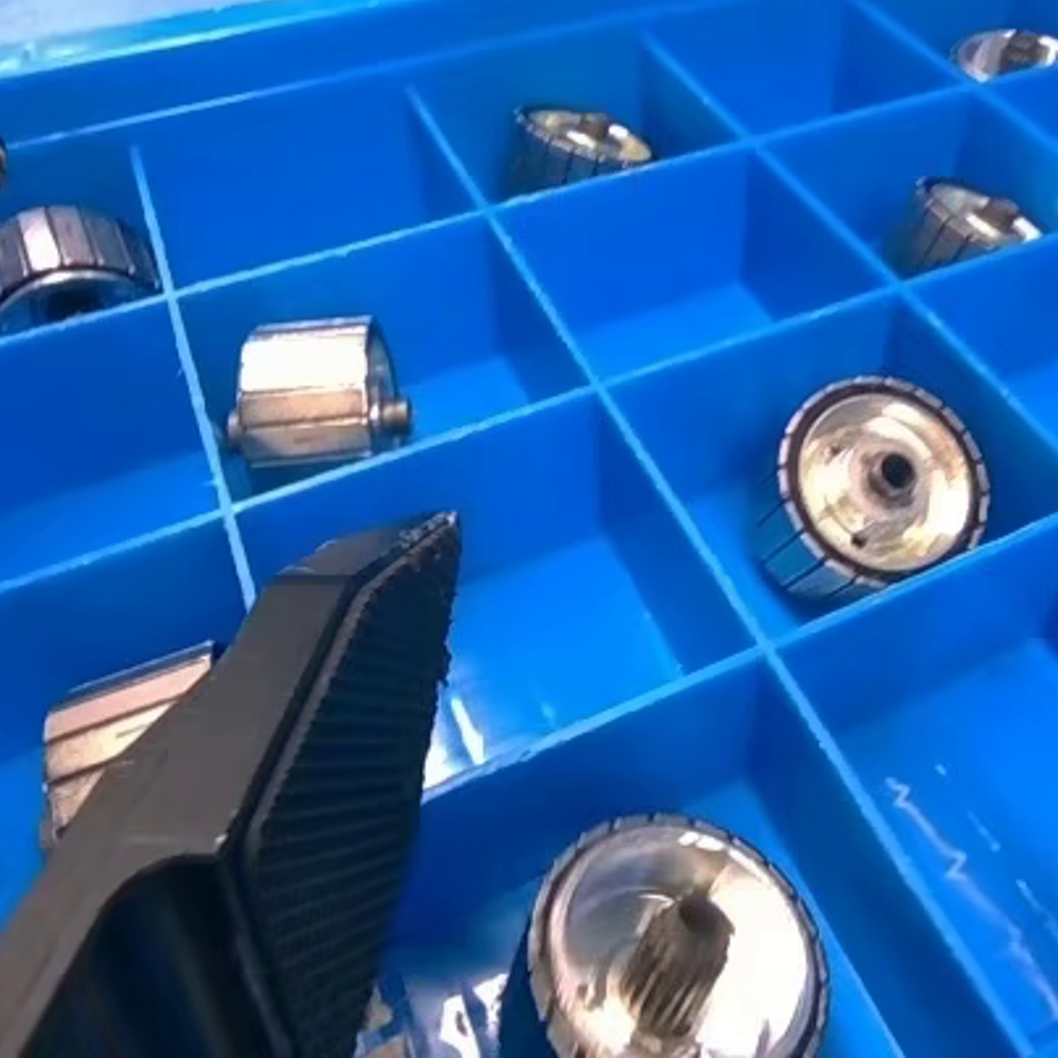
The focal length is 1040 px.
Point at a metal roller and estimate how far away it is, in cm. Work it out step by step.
Pixel: (665, 946)
Opposite edges: (526, 935), (817, 935)
Apparent size = 817 - 526 = 291 px
Real size ≈ 3.1 cm
Distance = focal length * real size / apparent size = 1040 * 3.1 / 291 = 11.1 cm
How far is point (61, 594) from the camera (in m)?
0.130
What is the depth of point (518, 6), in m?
0.194
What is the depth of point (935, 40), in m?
0.238
